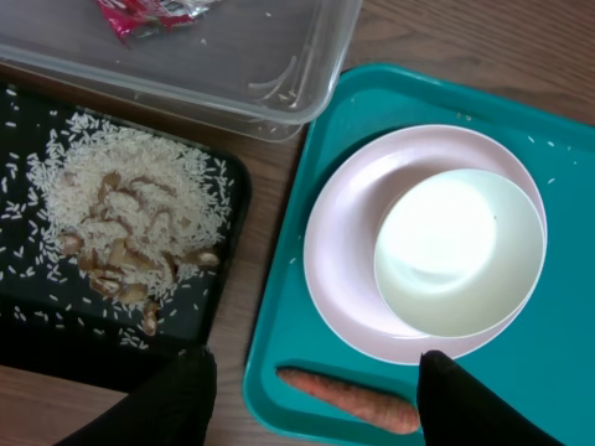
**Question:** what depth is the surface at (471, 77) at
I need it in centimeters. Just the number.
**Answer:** 29.2

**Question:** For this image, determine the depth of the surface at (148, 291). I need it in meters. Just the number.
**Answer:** 0.313

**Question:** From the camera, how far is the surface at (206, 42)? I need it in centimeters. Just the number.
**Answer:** 27.6

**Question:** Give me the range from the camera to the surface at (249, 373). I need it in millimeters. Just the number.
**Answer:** 324

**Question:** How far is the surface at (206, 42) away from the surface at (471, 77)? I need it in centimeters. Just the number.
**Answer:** 19.2

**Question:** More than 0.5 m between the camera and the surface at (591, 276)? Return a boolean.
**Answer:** false

